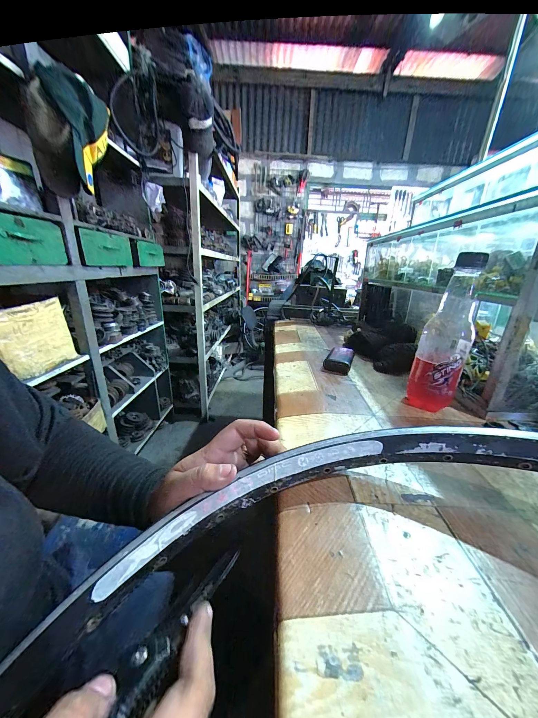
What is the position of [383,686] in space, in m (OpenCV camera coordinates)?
(0.051, 0.146, 0.115)

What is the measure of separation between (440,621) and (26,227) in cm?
100.1

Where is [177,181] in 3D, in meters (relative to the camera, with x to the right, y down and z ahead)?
(-0.481, -0.932, 1.354)

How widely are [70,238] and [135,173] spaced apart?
678 millimetres

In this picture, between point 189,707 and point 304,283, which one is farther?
point 304,283

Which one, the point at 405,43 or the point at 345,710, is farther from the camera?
the point at 405,43

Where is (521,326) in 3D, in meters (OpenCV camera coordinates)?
(0.289, -0.037, 0.295)

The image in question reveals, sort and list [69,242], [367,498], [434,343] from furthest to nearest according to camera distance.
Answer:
[69,242]
[434,343]
[367,498]

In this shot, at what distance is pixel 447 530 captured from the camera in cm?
18.5

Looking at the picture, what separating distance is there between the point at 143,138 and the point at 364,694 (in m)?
1.812

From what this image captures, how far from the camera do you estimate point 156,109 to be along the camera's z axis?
1.256 meters

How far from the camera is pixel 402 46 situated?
1.776 metres

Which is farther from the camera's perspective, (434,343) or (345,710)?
(434,343)

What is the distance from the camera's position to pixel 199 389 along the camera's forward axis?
5.506 ft

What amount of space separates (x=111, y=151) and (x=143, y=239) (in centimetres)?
39.6

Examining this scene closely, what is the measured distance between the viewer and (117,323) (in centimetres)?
116.7

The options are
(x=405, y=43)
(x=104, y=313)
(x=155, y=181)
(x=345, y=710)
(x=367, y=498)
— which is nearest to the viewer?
(x=345, y=710)

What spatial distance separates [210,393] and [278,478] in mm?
1744

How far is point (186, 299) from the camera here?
154.9 centimetres

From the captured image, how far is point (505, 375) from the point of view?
1.023 ft

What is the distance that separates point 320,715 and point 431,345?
362 millimetres

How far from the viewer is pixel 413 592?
0.147 m

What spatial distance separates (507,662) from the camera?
0.401 ft
